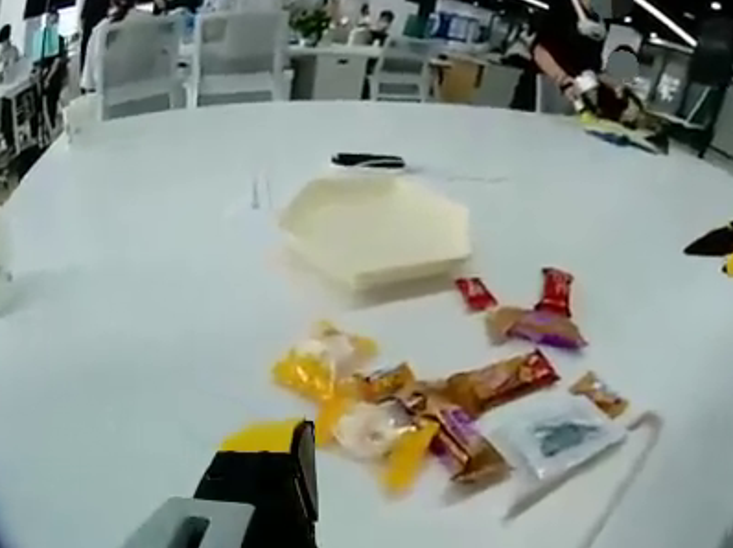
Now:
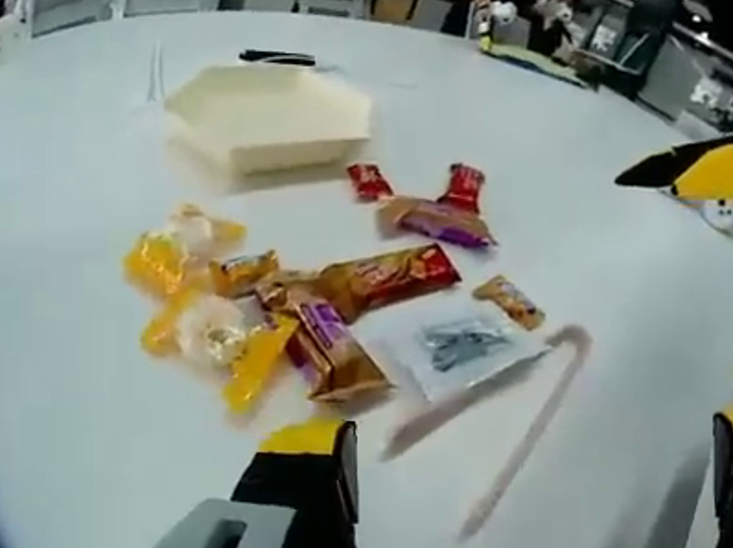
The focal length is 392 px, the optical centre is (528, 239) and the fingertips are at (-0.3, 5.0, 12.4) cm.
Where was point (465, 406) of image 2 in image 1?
[566, 480]
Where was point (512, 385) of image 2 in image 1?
[602, 463]
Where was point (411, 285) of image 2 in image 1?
[521, 387]
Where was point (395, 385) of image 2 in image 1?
[513, 467]
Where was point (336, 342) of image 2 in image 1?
[470, 439]
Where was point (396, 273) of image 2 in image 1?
[509, 378]
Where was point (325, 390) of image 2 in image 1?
[462, 474]
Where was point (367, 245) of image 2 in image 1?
[481, 353]
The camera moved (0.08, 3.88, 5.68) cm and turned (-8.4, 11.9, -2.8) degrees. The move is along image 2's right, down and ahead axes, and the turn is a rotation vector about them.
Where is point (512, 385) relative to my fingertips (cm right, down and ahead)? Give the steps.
Match in image 1: (602, 463)
Lens distortion: too large to triangulate
Depth by eye ≈ 19.6 cm
Right of the camera ≈ -0.8 cm
Down from the camera ≈ 7.7 cm
From the fingertips = (right, down, depth) - fingertips = (-0.8, 7.7, 19.6) - (-0.3, 5.0, 12.4) = (-0.5, 2.7, 7.2) cm
Would closing now pinch that exact spot? no
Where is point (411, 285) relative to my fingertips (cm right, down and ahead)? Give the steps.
Match in image 1: (521, 387)
Lens distortion: too large to triangulate
Depth by eye ≈ 21.5 cm
Right of the camera ≈ -6.7 cm
Down from the camera ≈ 2.7 cm
From the fingertips = (right, down, depth) - fingertips = (-6.7, 2.7, 21.5) - (-0.3, 5.0, 12.4) = (-6.4, -2.3, 9.1) cm
Would closing now pinch that exact spot? no
